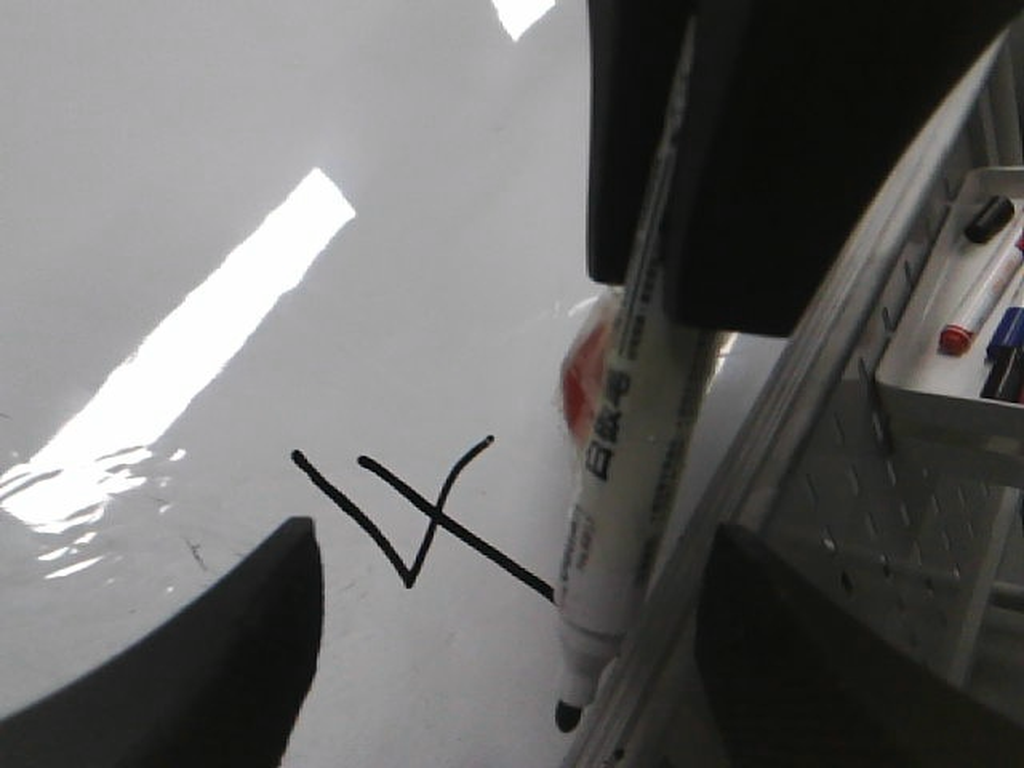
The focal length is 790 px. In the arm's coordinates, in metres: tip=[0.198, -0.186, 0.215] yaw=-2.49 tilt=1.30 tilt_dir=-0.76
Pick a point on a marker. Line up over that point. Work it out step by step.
Marker: at (660, 364)
Spot straight below the gripper: (593, 670)
Gap right in the picture ≈ 0.031 m
Gap up in the picture ≈ 0.021 m
Picture right, in the arm's axes = (cos(yaw), sin(yaw)) = (cos(-2.49), sin(-2.49)) = (-0.795, -0.606)
Picture up, in the arm's axes = (-sin(yaw), cos(yaw)) = (0.606, -0.795)
Move = gap right × picture right + gap up × picture up = 0.031 × (-0.795, -0.606) + 0.021 × (0.606, -0.795) = (-0.012, -0.035) m
New position = tip + move = (0.198, -0.186) + (-0.012, -0.035) = (0.186, -0.221) m
Length of the move = √((-0.012)² + (-0.035)²) = 0.037 m
Lined up to begin with (within 0.02 m)? 0.037 ≥ 0.02, so no
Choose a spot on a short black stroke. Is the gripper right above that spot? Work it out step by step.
Short black stroke: at (436, 511)
Spot straight below the gripper: (593, 670)
Gap right in the picture ≈ -0.055 m
Gap up in the picture ≈ 0.077 m
Picture right, in the arm's axes = (cos(yaw), sin(yaw)) = (cos(-2.49), sin(-2.49)) = (-0.795, -0.606)
Picture up, in the arm's axes = (-sin(yaw), cos(yaw)) = (0.606, -0.795)
Move = gap right × picture right + gap up × picture up = -0.055 × (-0.795, -0.606) + 0.077 × (0.606, -0.795) = (0.090, -0.028) m
New position = tip + move = (0.198, -0.186) + (0.090, -0.028) = (0.288, -0.214) m
Length of the move = √(0.090² + (-0.028)²) = 0.094 m
Lined up (within 0.02 m)? 0.094 ≥ 0.02, so no
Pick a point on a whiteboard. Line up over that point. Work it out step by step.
Whiteboard: at (293, 223)
Spot straight below the gripper: (593, 670)
Gap right in the picture ≈ -0.075 m
Gap up in the picture ≈ 0.157 m
Picture right, in the arm's axes = (cos(yaw), sin(yaw)) = (cos(-2.49), sin(-2.49)) = (-0.795, -0.606)
Picture up, in the arm's axes = (-sin(yaw), cos(yaw)) = (0.606, -0.795)
Move = gap right × picture right + gap up × picture up = -0.075 × (-0.795, -0.606) + 0.157 × (0.606, -0.795) = (0.155, -0.079) m
New position = tip + move = (0.198, -0.186) + (0.155, -0.079) = (0.353, -0.265) m
Length of the move = √(0.155² + (-0.079)²) = 0.174 m
Lined up to begin with (within 0.02 m)? 0.174 ≥ 0.02, so no
